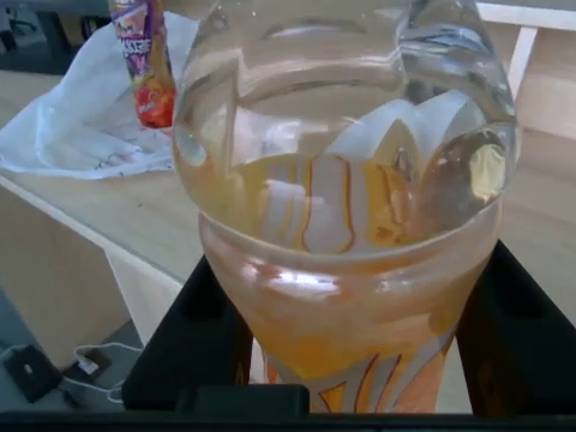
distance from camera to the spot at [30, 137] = 0.539 m
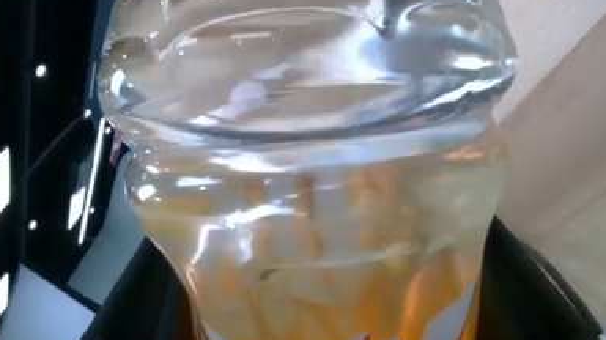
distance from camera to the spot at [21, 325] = 0.639 m
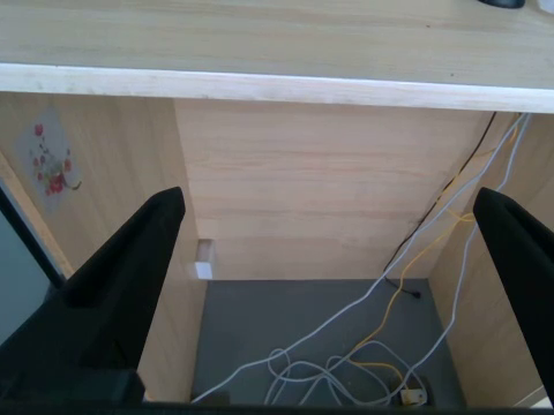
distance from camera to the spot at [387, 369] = 1.032 m
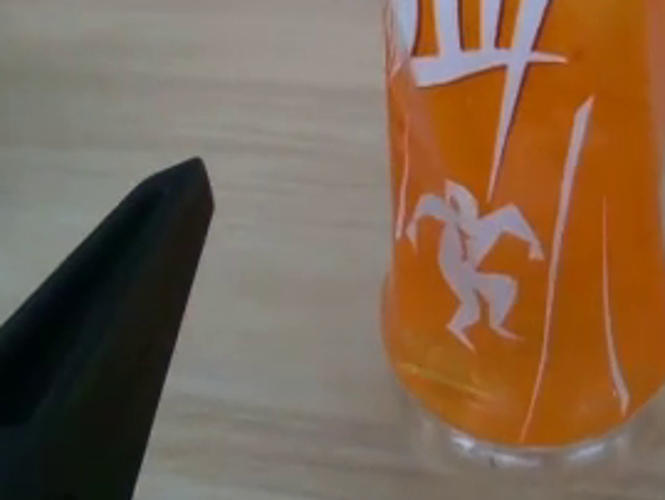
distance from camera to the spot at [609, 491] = 0.176 m
